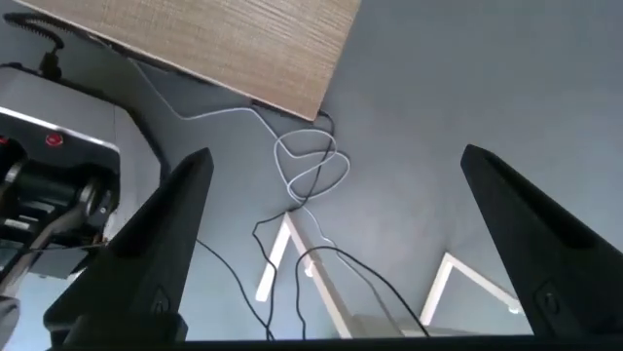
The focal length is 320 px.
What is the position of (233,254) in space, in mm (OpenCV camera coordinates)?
(-255, 266, 1047)

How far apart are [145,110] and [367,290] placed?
98.1cm

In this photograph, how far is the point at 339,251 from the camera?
1132mm

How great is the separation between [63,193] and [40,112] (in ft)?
0.63

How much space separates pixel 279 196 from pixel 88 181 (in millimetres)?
525

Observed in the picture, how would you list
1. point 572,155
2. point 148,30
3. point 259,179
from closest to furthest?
point 148,30
point 259,179
point 572,155

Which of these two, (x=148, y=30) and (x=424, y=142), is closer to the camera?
(x=148, y=30)

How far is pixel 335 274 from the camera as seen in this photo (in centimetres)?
117.6

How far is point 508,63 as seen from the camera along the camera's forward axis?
1.17 m

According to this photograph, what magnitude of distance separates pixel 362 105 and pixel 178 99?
0.56 meters

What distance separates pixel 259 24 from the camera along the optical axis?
26.1cm

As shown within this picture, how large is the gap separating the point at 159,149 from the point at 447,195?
1012mm

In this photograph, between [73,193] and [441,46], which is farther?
[441,46]

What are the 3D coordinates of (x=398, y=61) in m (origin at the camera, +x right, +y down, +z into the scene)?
(0.293, -0.374, 1.054)

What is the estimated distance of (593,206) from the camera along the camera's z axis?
1425mm

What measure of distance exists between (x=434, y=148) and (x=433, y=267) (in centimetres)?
47.9

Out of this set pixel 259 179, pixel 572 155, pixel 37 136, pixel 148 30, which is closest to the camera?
pixel 148 30

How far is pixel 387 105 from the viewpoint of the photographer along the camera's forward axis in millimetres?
1072

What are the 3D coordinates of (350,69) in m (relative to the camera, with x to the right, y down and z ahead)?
(0.129, -0.335, 1.016)

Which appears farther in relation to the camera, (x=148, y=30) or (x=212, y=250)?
(x=212, y=250)

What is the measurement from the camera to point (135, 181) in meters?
0.81

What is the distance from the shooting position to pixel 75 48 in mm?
789

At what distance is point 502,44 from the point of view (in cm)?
114.7
